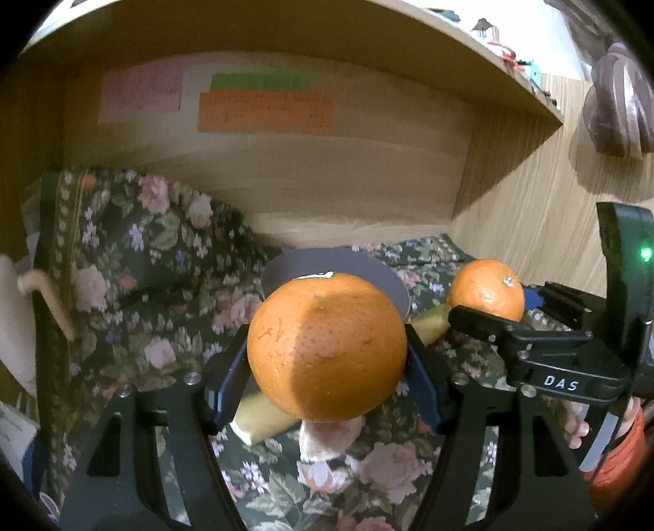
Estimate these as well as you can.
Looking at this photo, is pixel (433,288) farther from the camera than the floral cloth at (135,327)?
yes
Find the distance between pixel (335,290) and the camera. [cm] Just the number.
9.4
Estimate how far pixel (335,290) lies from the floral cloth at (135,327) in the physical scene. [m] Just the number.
0.275
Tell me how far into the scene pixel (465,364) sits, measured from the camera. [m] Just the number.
0.239
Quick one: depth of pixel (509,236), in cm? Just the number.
38.9
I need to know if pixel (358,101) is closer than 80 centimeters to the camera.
yes
